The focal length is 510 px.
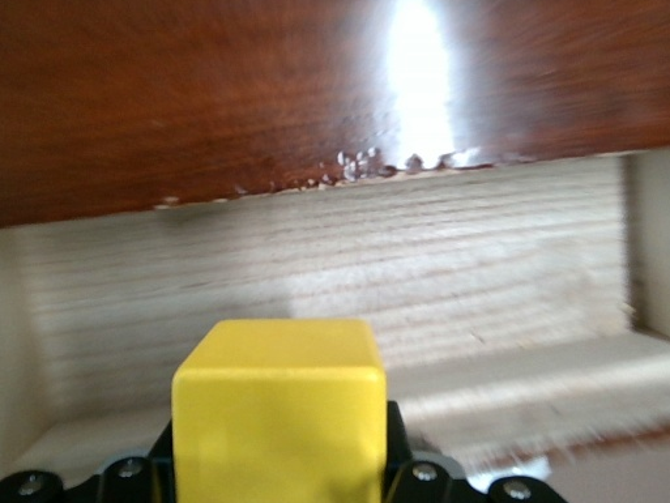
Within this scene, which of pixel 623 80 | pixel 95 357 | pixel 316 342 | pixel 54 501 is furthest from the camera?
pixel 95 357

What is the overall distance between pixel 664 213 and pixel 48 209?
26.2 cm

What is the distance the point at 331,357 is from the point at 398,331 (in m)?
0.130

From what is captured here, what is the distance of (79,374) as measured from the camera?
0.240 meters

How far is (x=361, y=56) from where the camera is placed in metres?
0.154

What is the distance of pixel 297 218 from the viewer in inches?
9.54

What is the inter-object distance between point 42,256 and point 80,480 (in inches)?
4.01

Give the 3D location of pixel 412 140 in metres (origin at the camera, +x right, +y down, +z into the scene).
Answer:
(0.024, -0.035, 0.157)

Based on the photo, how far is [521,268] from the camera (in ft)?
0.839

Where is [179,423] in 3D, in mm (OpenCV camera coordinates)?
(-37, 41, 119)

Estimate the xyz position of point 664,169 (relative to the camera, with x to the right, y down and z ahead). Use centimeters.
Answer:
(15.6, -3.9, 24.0)

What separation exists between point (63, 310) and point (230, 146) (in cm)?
14.1

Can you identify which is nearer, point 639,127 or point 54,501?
point 54,501

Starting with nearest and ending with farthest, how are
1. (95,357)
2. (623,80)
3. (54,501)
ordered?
(54,501)
(623,80)
(95,357)

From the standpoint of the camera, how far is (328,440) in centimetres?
11.9

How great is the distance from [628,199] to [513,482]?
0.655 feet

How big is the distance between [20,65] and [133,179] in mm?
47

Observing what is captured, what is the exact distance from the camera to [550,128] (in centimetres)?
16.1

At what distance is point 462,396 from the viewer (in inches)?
8.75

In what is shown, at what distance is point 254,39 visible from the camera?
150 mm

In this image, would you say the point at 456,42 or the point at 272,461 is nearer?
the point at 272,461

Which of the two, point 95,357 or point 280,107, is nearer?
point 280,107

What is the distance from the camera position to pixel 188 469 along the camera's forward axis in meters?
0.120
